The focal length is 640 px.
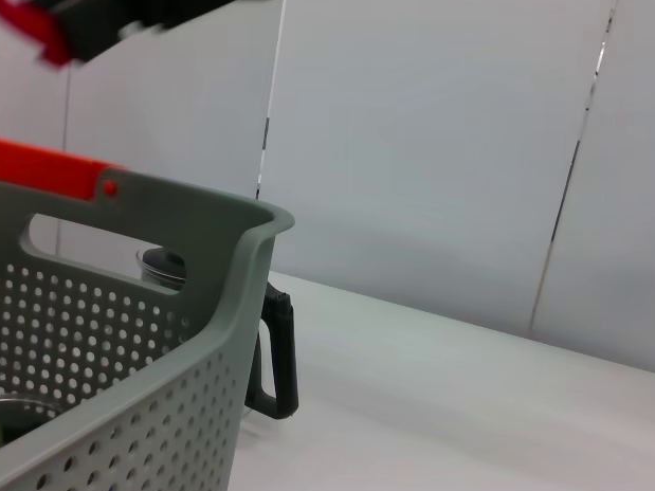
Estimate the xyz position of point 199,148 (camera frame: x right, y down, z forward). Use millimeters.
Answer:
(-141, -107, 711)

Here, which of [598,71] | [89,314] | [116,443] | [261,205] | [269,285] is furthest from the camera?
[598,71]

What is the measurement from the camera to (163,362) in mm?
216

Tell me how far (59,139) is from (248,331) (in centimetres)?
29.6

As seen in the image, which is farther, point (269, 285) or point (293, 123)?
point (293, 123)

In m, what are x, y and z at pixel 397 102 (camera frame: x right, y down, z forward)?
(0.087, -0.180, 0.810)

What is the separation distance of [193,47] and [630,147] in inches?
19.54

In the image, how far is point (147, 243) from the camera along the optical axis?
651 millimetres

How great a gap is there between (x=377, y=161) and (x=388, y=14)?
17.8cm

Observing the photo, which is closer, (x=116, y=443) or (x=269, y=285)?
(x=116, y=443)

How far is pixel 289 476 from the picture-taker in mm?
439

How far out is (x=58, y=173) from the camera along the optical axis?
374 millimetres

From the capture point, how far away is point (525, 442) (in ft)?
1.783

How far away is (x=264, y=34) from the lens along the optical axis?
0.796 metres

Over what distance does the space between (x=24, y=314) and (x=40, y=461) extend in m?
0.259

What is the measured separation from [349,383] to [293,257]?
0.327 metres

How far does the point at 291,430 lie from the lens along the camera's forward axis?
0.498 metres

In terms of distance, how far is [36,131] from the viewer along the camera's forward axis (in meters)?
0.483

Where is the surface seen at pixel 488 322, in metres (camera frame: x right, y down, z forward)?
(0.207, 0.099, 0.834)

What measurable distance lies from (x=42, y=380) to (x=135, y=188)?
137mm

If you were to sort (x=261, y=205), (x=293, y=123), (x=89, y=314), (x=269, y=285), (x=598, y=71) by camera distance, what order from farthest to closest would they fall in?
(x=293, y=123) → (x=598, y=71) → (x=269, y=285) → (x=89, y=314) → (x=261, y=205)

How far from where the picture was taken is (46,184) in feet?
1.235

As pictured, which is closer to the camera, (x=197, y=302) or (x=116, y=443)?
(x=116, y=443)
